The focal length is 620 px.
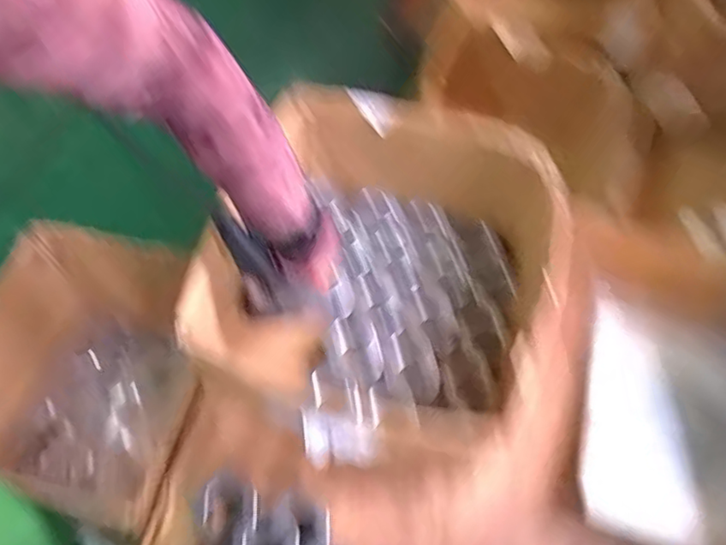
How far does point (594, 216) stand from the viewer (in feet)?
2.886

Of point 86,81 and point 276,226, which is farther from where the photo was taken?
point 276,226

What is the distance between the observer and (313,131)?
2.315 ft

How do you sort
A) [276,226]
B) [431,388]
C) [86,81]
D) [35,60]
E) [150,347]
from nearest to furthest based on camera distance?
[35,60] < [86,81] < [276,226] < [431,388] < [150,347]

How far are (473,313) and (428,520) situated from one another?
0.765 feet

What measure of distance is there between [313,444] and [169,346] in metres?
0.500

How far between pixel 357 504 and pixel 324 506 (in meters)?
0.035

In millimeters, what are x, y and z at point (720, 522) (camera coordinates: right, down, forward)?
(364, 254, 629)

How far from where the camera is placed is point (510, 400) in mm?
533

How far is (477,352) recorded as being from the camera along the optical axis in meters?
0.697

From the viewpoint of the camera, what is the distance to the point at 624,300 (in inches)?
32.74

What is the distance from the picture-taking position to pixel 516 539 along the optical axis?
0.627 meters

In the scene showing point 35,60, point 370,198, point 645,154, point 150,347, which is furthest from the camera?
point 645,154

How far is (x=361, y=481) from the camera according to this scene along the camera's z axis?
2.126 feet

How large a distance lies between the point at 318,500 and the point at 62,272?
1.711 feet

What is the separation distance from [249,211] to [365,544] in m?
0.357

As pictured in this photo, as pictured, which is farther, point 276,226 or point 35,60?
point 276,226

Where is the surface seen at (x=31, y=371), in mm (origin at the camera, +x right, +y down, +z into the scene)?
(-468, 139, 872)

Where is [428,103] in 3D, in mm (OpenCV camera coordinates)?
(87, -224, 821)

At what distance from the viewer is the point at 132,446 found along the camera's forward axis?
90.0 centimetres

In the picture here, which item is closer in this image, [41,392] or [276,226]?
[276,226]

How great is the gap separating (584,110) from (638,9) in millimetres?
215

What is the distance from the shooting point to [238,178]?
46.2cm
